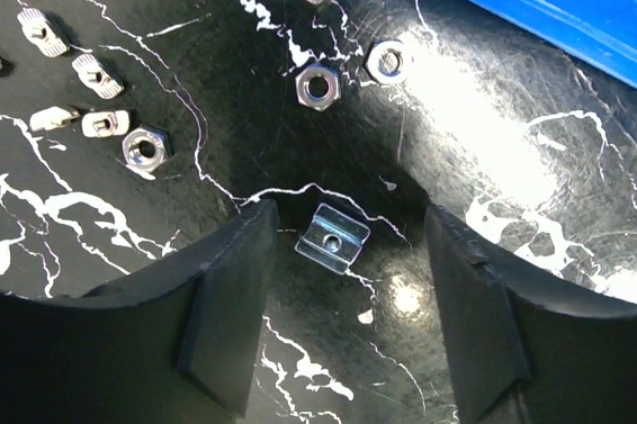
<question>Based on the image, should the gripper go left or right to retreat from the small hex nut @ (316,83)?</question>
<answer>Right</answer>
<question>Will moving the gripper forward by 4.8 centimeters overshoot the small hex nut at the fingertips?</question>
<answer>Yes</answer>
